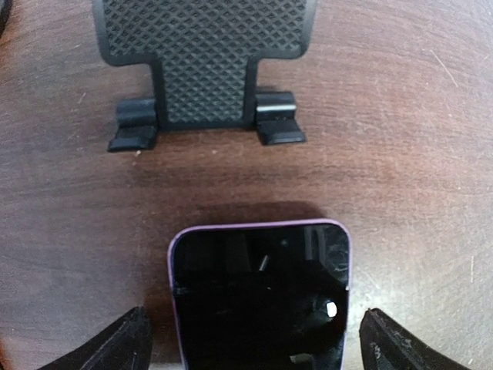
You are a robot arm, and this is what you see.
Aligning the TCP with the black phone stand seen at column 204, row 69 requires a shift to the left.
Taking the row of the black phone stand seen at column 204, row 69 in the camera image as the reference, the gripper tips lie below it.
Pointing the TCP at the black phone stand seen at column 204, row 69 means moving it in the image up.
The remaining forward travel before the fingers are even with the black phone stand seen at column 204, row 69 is 2.3cm.
